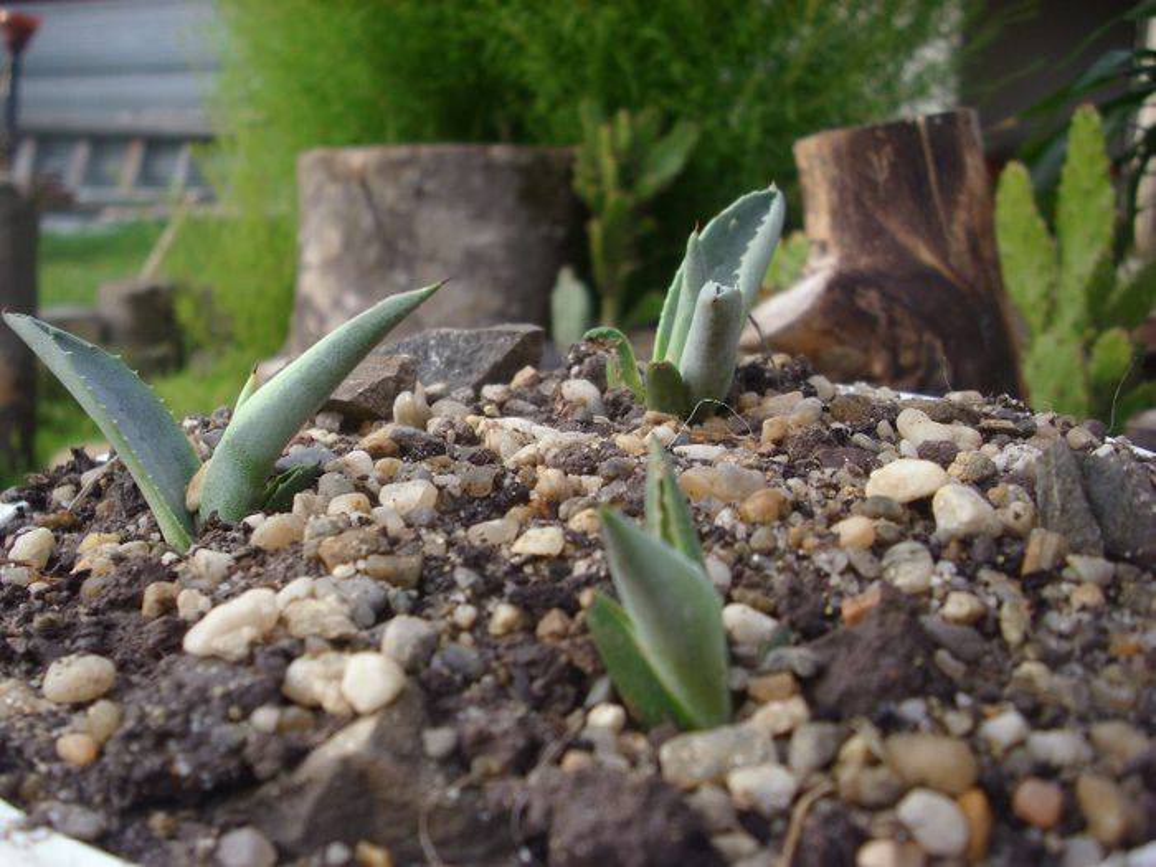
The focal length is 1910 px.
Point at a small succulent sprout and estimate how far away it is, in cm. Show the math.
Location: (663, 611)
Edge pixels: (653, 440), (682, 727)
Size in pixels = √((682 − 653)² + (727 − 440)²) = 288 px
Actual size ≈ 5.2 cm
Distance from the camera = focal length × actual size / size in pixels = 1910 × 5.2 / 288 = 34.5 cm
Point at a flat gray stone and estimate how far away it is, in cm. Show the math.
Location: (471, 354)
Edge pixels: (382, 354), (540, 349)
Size in pixels = √((540 − 382)² + (354 − 349)²) = 158 px
Actual size ≈ 4.6 cm
Distance from the camera = focal length × actual size / size in pixels = 1910 × 4.6 / 158 = 55.6 cm
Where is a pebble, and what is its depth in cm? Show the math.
Location: (714, 753)
Edge pixels: (661, 767), (773, 740)
Size in pixels = √((773 − 661)² + (767 − 740)²) = 115 px
Actual size ≈ 2.0 cm
Distance from the camera = focal length × actual size / size in pixels = 1910 × 2.0 / 115 = 33.2 cm
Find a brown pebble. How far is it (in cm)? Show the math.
Location: (976, 823)
Edge pixels: (973, 790), (980, 859)
Size in pixels = √((980 − 973)² + (859 − 790)²) = 69 px
Actual size ≈ 1.2 cm
Distance from the camera = focal length × actual size / size in pixels = 1910 × 1.2 / 69 = 33.2 cm
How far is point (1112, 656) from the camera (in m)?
0.361
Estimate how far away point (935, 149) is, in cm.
74.5
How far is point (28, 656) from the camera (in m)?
0.394
